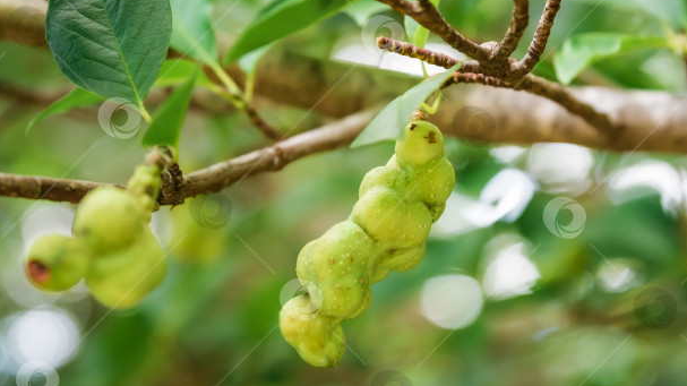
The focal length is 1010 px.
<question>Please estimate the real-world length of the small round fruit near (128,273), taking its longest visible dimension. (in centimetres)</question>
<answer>2 centimetres</answer>
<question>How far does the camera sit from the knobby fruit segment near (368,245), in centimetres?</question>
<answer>27 centimetres</answer>
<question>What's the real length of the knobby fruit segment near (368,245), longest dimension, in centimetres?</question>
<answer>7 centimetres</answer>
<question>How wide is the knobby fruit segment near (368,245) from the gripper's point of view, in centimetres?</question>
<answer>2 centimetres</answer>
